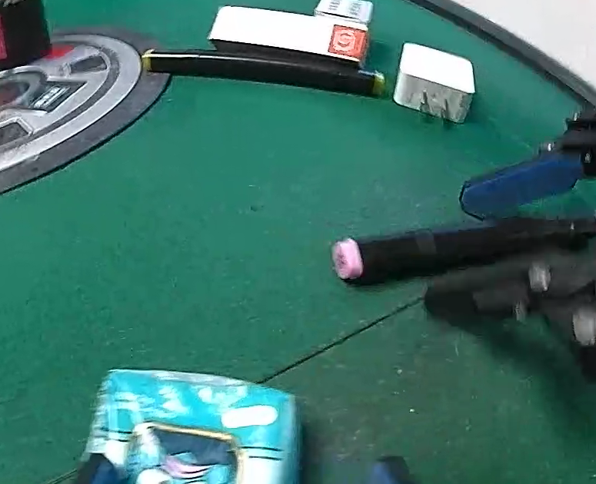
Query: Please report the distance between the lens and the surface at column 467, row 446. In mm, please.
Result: 136
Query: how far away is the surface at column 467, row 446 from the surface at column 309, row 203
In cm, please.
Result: 11.8
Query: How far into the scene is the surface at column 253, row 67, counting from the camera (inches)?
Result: 10.8
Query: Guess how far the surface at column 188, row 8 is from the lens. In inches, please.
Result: 14.8
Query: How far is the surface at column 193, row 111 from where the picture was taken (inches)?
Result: 9.9
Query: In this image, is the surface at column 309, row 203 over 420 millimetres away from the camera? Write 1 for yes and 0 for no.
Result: 0
